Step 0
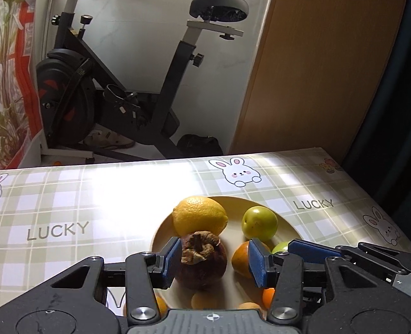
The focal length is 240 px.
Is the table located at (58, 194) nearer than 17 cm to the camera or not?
No

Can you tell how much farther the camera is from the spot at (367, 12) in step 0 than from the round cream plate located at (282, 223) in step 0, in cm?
5.4 cm

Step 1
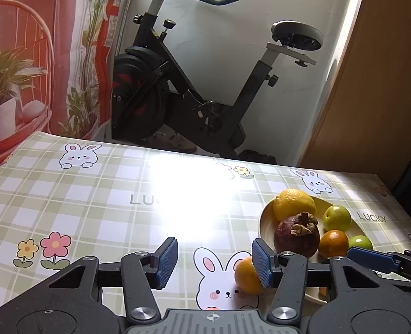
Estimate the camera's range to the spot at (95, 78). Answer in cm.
88.8 cm

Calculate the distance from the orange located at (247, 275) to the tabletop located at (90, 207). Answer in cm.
21.7 cm

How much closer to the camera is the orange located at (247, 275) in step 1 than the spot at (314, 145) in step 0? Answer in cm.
36.6 cm

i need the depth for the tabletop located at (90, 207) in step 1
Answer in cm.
29.2 cm

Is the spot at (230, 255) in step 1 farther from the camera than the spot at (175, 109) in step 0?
No

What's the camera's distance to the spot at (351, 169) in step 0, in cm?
56.2 cm

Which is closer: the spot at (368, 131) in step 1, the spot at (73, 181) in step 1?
The spot at (73, 181) in step 1

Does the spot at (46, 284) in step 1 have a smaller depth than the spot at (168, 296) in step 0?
Yes

